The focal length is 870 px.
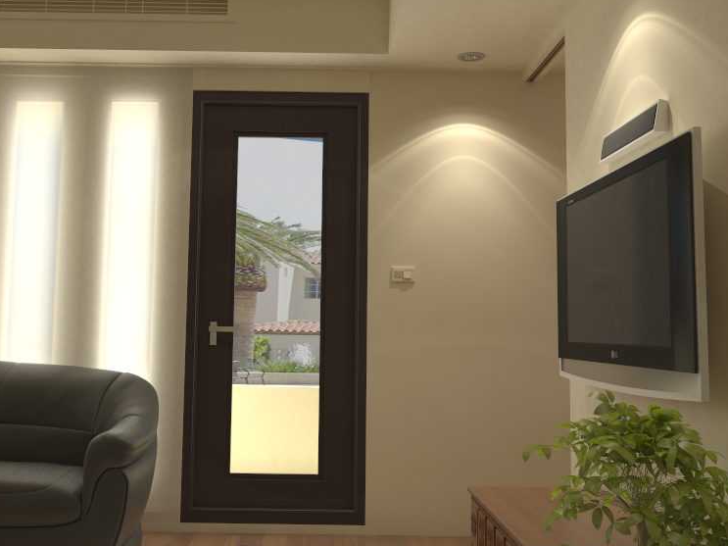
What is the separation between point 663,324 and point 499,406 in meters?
2.31

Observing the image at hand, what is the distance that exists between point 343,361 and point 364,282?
0.45 meters

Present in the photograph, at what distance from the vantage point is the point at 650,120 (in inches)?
116

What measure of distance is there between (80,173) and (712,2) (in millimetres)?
3465

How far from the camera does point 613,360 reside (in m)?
3.08

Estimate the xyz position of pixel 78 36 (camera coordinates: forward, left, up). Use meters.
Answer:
(4.60, 1.55, 1.28)

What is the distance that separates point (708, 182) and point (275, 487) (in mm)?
3036

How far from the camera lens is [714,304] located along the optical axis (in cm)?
258

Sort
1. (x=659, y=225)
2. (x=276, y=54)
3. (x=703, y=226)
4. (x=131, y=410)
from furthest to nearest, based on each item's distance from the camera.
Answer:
(x=276, y=54)
(x=131, y=410)
(x=659, y=225)
(x=703, y=226)

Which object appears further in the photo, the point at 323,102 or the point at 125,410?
the point at 323,102

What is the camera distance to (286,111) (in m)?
4.96

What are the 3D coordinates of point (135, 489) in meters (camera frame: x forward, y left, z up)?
(3.86, 1.02, -0.96)

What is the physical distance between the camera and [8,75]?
15.9 feet

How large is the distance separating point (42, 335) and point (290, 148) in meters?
1.74

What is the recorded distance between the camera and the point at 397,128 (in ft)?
16.3

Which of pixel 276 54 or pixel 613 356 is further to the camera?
pixel 276 54

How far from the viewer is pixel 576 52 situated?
12.9ft

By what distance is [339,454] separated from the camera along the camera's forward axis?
485 cm

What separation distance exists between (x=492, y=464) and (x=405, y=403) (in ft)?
1.90

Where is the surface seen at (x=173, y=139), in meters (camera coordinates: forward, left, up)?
(4.87, 1.08, 0.76)

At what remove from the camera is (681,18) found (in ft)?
9.20

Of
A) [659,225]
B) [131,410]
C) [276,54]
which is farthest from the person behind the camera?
[276,54]
